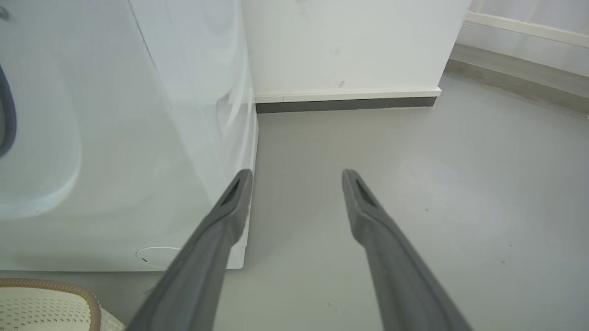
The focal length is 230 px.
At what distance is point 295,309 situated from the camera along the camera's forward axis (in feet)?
1.354

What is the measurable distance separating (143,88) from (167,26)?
56 mm

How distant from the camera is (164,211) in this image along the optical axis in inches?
11.36

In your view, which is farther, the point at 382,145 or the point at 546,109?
the point at 546,109

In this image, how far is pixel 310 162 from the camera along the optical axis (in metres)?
0.681

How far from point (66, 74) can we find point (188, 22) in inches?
4.76

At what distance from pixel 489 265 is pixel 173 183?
0.610 meters

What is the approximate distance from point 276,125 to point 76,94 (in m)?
0.659

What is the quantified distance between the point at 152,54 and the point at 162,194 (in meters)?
0.164

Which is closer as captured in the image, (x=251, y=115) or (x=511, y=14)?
(x=251, y=115)

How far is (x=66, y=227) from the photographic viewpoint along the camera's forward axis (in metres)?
0.306

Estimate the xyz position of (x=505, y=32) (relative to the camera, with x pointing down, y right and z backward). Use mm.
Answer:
(-647, 1061, -1076)

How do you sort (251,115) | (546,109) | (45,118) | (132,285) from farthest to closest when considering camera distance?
(546,109) → (251,115) → (132,285) → (45,118)

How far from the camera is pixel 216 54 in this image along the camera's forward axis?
1.077 feet

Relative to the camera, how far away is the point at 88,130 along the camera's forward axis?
19.4 centimetres

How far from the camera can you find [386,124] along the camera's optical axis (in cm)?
80.1

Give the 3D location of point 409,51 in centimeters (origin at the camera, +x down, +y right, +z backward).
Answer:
(-35.5, 37.2, -71.9)

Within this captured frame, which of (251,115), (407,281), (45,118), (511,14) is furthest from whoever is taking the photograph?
(511,14)

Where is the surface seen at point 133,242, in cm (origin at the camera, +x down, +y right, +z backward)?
(12.4, -24.6, -34.4)

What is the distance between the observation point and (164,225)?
313 mm

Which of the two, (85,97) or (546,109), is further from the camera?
(546,109)

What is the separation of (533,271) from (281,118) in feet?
2.556

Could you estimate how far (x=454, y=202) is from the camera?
57.2 centimetres
